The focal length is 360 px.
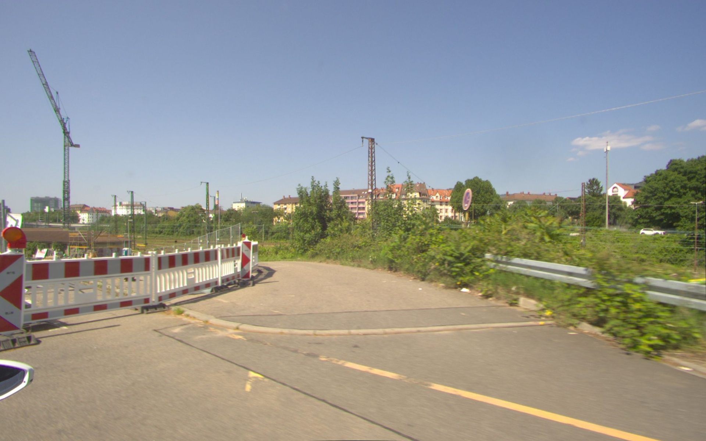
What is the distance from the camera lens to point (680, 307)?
4553 millimetres

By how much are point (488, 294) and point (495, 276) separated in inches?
15.8

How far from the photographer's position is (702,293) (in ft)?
14.4

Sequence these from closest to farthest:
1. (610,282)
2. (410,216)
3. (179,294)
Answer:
(610,282) → (179,294) → (410,216)

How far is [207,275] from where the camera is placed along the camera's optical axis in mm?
12225

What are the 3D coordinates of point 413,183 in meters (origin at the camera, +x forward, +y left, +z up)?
(17.26, -2.87, 2.02)

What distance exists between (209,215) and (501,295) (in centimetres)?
7192

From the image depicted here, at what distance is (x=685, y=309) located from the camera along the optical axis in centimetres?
453

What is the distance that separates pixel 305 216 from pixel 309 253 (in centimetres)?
325

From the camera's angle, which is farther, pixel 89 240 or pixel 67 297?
pixel 89 240

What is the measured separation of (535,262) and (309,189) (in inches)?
728

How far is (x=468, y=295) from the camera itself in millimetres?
8079

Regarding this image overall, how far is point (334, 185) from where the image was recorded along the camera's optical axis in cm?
2460

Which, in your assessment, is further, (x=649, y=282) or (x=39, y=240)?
(x=39, y=240)

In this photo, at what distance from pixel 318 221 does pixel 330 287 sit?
14481 millimetres

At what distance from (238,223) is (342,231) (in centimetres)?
638

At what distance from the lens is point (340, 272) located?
1287cm

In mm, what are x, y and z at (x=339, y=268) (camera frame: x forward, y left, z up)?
(14432, 573, -1582)

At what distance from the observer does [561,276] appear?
6.46m

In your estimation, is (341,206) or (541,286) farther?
(341,206)

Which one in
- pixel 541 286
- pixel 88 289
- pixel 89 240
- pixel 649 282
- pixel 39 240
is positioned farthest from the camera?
pixel 39 240

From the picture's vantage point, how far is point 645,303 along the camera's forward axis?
4.74 m

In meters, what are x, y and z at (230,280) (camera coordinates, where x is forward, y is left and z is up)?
(9.72, 3.30, -1.37)
